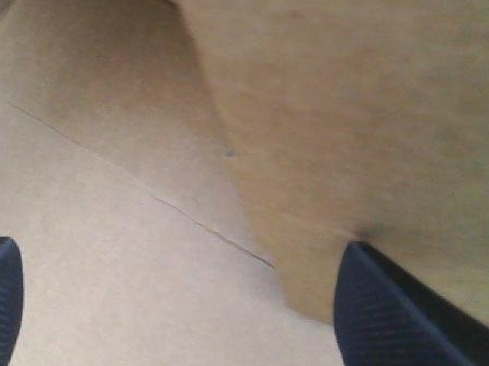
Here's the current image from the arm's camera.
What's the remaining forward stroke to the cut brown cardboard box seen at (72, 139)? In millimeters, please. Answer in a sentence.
Along the gripper's pointing direction, the cut brown cardboard box seen at (72, 139) lies ahead of the fingertips by 165 millimeters.
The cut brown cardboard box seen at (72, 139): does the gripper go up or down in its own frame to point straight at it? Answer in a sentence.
In the end effector's frame, pointing straight at the cut brown cardboard box seen at (72, 139) requires the gripper to move down.
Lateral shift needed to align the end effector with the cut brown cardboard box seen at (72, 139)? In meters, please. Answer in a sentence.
The arm's lateral step to align the jaws with the cut brown cardboard box seen at (72, 139) is 0.055 meters to the left.
